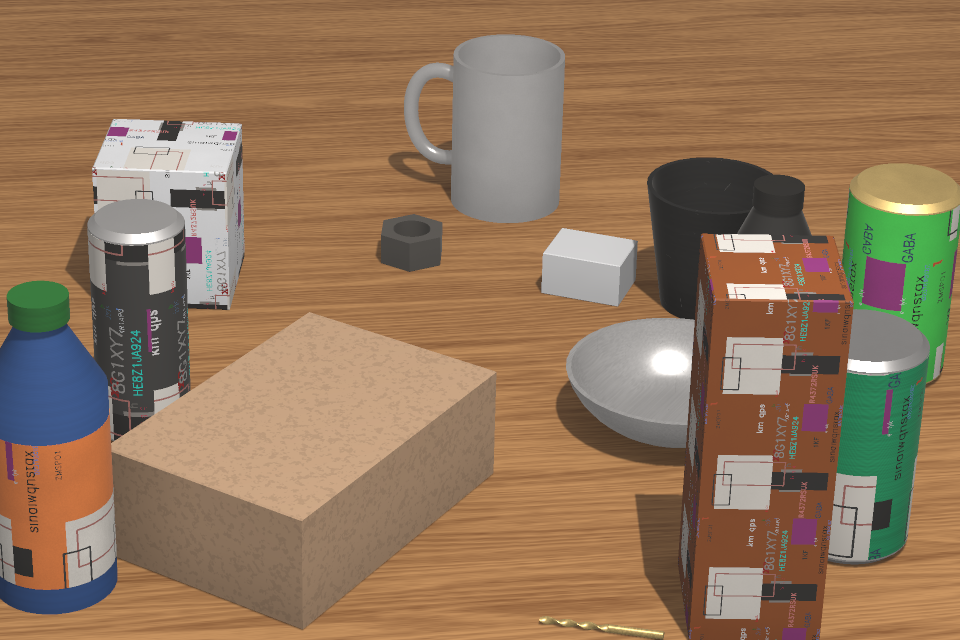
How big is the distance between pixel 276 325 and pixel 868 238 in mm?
367

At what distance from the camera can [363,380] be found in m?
1.390

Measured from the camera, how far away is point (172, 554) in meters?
1.324

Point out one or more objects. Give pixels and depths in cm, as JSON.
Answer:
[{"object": "box", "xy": [188, 184], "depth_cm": 156.1}, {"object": "mug", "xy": [499, 126], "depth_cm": 168.9}]

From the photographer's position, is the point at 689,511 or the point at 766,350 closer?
the point at 766,350

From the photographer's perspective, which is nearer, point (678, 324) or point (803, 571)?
point (803, 571)

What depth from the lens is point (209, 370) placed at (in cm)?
153.1

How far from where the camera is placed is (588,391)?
148.6cm

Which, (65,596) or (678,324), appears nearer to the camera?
(65,596)

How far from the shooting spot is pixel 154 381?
4.681 feet

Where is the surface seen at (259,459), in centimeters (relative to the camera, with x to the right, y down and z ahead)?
(-11.3, 7.1, 131.4)

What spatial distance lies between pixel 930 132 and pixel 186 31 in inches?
22.96

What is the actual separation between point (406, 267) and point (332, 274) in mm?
48

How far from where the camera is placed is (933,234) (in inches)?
58.22

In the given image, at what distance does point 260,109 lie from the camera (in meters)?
1.882

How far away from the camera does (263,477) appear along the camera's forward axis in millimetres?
1298

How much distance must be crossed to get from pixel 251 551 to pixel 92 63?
2.470 ft

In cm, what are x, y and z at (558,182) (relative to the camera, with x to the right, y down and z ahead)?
(5.3, -9.3, 173.6)
